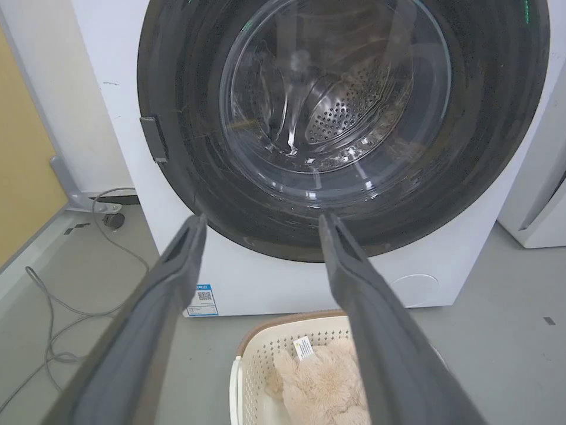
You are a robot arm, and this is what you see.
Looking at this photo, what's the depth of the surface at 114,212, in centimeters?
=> 98.4
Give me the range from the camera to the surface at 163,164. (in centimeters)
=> 38.3
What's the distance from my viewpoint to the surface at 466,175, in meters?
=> 0.407
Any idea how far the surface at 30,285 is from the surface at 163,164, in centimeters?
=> 74.8
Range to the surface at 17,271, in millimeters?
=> 785
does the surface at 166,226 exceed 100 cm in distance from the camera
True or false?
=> False.
